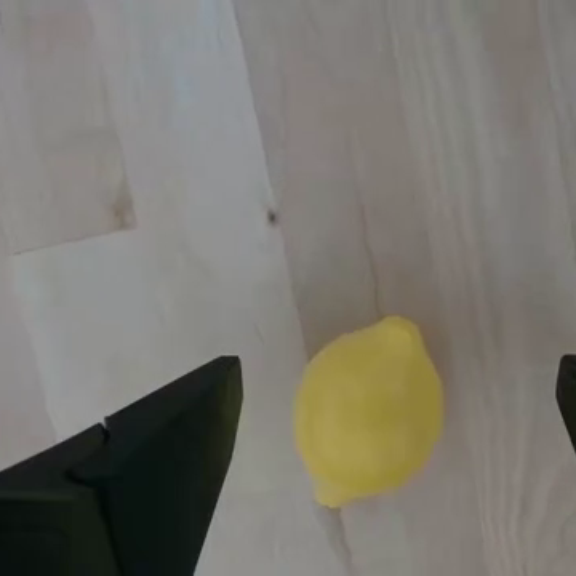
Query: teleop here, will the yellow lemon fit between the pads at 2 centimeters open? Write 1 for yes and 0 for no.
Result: 0
